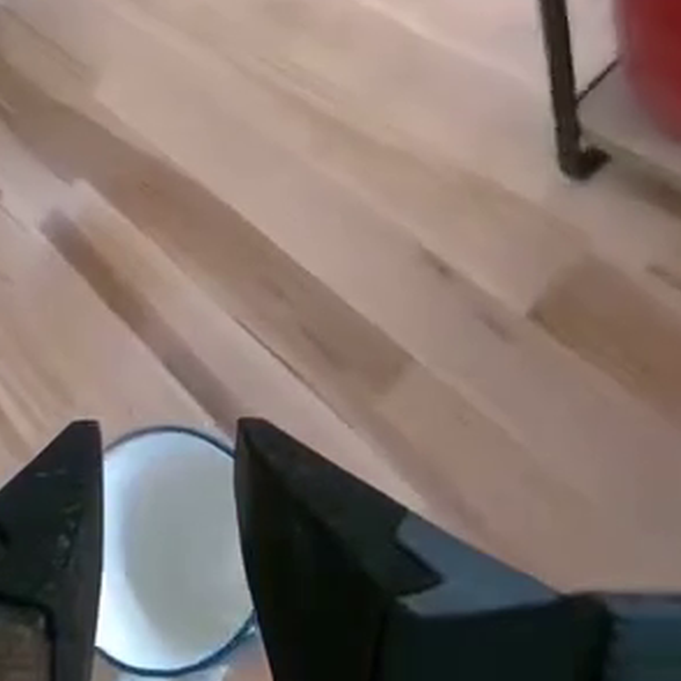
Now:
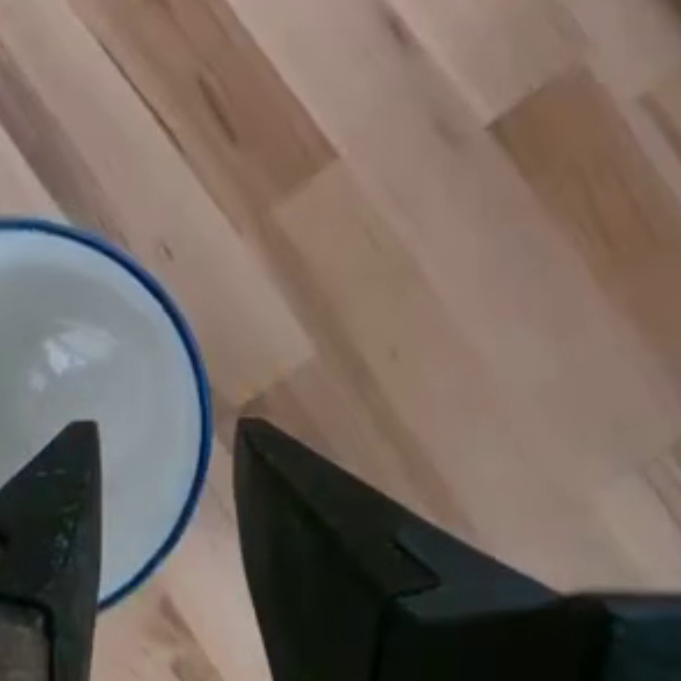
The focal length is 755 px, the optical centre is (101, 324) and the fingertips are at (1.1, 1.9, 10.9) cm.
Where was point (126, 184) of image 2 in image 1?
[266, 407]
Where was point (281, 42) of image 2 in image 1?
[360, 296]
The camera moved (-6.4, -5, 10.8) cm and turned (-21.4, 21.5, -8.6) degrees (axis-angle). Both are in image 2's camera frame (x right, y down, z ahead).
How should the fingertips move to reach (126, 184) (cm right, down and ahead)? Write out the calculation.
Same point in image 1: (266, 407)
Lens distortion: small
With the camera's turn undone = (266, 407) rotated by (21.4, -21.5, 8.6) degrees = (-15, 121)
Parallax in x = -15 − 126 = -141 px
Pixels from centre = -15 − 101 = -116 px
Depth = (focal length × move right − pixels from centre × move ahead) / parallax = (755 × (-6.4) − (-116) × 10.8) / (-141) = (-4832 − (-1252.8)) / (-141) = -3579.2 / (-141) = 25.4 cm
Right of the camera = (x − centre x) × depth / focal length = (126 − 101) × 25.4 / 755 = 0.8 cm
Down from the camera = (y − centre y) × depth / focal length = (184 − 324) × 25.4 / 755 = -4.7 cm
From the fingertips = (right, down, depth) − fingertips = (0.8, -4.7, 25.4) − (1.1, 1.9, 10.9) = (-0.3, -6.6, 14.5) cm
Would the fingertips close on that exact spot? no
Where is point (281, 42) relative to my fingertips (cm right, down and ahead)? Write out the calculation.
Same point in image 1: (360, 296)
Lens distortion: small
With the camera's turn undone = (360, 296) rotated by (21.4, -21.5, 8.6) degrees = (97, 24)
Parallax in x = 97 − 281 = -184 px
Pixels from centre = 97 − 101 = -4 px
Depth = (focal length × move right − pixels from centre × move ahead) / parallax = (755 × (-6.4) − (-4) × 10.8) / (-184) = (-4832 − (-43.2)) / (-184) = -4788.8 / (-184) = 26.0 cm
Right of the camera = (x − centre x) × depth / focal length = (281 − 101) × 26.0 / 755 = 6.2 cm
Down from the camera = (y − centre y) × depth / focal length = (42 − 324) × 26.0 / 755 = -9.7 cm
From the fingertips = (right, down, depth) − fingertips = (6.2, -9.7, 26.0) − (1.1, 1.9, 10.9) = (5.1, -11.6, 15.1) cm
Would the fingertips close on that exact spot? no
